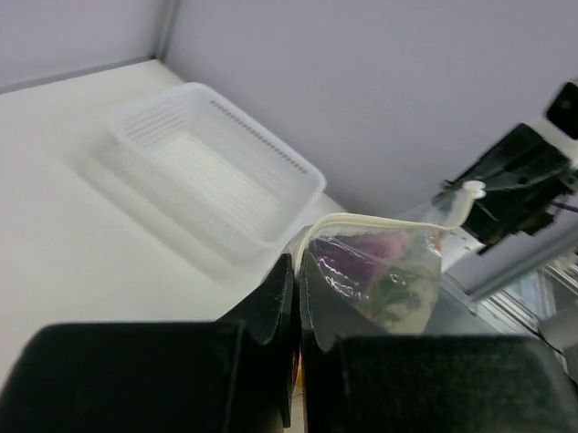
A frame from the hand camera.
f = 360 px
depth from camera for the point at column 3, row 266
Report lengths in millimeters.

Roughly 459mm

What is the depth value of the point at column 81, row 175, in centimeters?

Roughly 59.5cm

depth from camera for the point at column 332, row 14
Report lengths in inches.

Roughly 27.8in

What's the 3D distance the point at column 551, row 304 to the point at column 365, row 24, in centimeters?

Roughly 95.1cm

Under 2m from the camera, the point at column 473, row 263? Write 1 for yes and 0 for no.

1

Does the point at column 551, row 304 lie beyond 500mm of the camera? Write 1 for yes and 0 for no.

1

